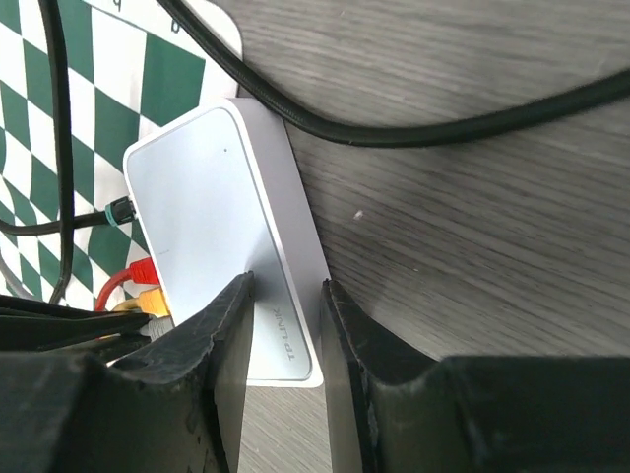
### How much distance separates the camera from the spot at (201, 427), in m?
0.064 m.

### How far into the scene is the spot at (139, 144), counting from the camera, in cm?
16.1 cm.

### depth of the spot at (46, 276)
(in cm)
33.1 cm.

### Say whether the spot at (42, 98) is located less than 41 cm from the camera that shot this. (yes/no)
Yes.

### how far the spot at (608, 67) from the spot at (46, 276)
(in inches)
14.7 in.

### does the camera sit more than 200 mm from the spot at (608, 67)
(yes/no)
No.

